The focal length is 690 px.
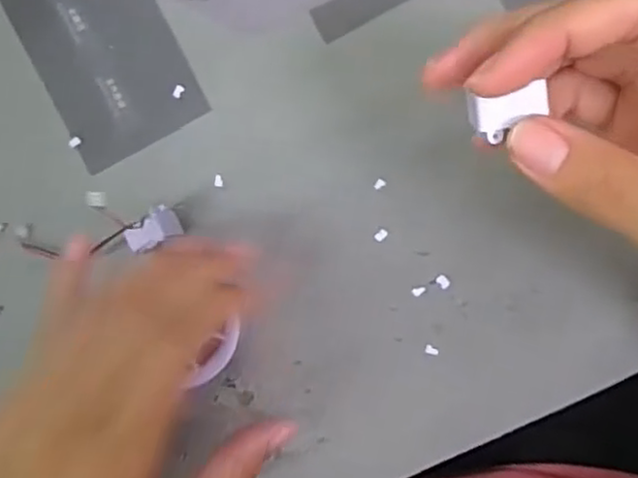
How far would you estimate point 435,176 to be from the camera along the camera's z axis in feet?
1.07

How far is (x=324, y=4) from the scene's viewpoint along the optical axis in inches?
12.74

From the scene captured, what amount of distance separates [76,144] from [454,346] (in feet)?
0.69

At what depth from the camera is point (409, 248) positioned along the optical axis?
33.2 cm

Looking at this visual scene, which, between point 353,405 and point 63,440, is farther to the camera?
point 353,405

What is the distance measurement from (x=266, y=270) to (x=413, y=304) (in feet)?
0.23

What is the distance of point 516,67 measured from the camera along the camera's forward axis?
0.606 feet

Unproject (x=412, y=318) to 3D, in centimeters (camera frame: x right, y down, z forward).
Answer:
(4.3, 3.6, 33.4)

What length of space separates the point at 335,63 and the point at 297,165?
0.05 m

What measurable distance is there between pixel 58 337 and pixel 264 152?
13.9 centimetres

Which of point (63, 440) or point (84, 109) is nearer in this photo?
point (63, 440)

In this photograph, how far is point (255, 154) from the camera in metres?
0.33

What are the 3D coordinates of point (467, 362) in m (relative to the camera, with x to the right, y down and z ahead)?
(0.068, 0.056, 0.333)

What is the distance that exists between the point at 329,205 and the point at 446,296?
6.9cm

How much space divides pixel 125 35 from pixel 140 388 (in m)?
0.19

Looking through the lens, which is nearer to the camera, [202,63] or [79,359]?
[79,359]

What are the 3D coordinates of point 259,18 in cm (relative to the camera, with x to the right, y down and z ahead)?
(-2.9, -10.7, 32.8)

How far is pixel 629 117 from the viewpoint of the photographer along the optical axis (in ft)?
0.74

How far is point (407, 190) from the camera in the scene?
12.96 inches

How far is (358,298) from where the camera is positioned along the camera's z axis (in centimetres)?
33.5

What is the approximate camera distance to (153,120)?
0.34 m
